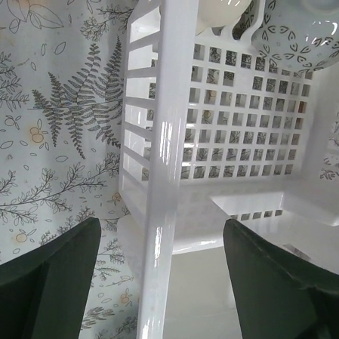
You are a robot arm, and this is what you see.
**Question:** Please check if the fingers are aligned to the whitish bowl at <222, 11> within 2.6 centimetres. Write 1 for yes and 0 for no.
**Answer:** 0

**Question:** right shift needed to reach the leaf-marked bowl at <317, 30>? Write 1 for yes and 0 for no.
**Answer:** 1

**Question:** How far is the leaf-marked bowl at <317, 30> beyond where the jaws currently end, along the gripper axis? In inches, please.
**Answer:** approx. 6.8 inches

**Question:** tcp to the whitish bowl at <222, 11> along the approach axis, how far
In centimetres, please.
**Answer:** approx. 14.6 centimetres

